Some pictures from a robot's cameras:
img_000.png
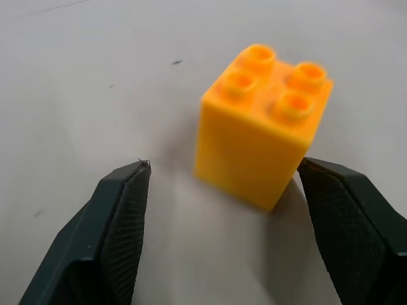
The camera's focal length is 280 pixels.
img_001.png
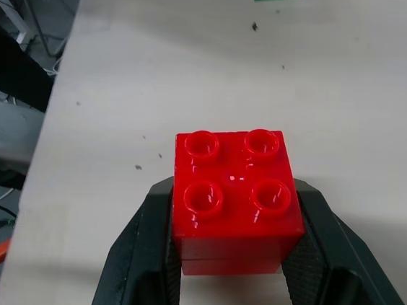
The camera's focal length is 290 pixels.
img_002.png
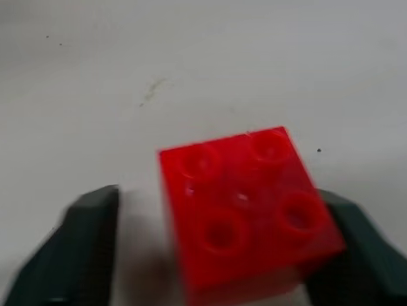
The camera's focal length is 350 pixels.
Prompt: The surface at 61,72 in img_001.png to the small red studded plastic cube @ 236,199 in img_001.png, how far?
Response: 14.5 cm.

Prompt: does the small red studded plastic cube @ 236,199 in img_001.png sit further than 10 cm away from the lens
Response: Nope.

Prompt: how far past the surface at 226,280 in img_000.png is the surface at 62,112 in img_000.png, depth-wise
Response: 4.3 cm.

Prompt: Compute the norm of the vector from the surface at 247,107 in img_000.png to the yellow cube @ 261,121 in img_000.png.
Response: 0.6 cm.

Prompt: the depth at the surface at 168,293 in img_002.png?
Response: 8.6 cm.

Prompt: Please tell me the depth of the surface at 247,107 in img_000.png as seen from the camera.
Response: 7.9 cm.

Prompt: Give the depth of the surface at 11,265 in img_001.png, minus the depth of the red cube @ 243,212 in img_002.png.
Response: 3.6 cm.

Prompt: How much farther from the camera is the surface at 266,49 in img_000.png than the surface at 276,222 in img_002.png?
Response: 2.4 cm.

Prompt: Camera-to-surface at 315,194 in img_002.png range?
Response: 7.5 cm.

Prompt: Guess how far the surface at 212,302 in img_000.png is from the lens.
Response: 8.0 cm.

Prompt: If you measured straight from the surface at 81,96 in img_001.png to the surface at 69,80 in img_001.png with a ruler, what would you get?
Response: 1.7 cm.

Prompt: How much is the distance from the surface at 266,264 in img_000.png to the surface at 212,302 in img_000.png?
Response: 2.1 cm.

